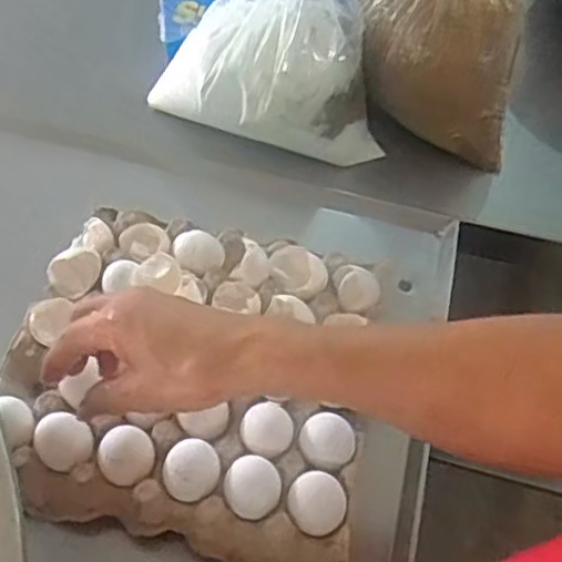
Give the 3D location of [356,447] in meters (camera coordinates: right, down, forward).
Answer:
(0.057, 0.126, 0.580)

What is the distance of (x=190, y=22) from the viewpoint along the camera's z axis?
838 mm

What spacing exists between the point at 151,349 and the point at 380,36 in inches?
18.89

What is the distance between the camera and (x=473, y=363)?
417 mm

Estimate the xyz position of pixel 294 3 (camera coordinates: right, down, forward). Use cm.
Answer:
(1.4, -28.0, 71.9)

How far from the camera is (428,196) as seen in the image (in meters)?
0.830

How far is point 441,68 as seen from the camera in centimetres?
75.9

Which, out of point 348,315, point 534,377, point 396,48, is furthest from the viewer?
point 396,48

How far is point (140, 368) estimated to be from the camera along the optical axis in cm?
43.3

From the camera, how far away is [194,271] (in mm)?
654

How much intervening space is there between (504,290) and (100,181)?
462 mm

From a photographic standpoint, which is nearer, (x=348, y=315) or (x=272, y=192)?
(x=348, y=315)

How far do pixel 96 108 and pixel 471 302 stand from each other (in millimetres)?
489

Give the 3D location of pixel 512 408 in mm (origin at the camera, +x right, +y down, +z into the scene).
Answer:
(124, 68, 411)

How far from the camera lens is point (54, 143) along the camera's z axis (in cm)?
78.6

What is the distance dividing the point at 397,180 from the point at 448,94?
10.9cm

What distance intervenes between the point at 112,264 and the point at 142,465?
18.3 cm

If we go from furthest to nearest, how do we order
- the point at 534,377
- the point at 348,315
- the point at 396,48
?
the point at 396,48, the point at 348,315, the point at 534,377

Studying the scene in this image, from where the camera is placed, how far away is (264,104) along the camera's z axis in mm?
744

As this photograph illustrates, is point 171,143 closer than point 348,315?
No

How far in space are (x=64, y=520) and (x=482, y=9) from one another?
62.3cm

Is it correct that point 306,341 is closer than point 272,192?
Yes

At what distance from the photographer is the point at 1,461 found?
1.316 feet
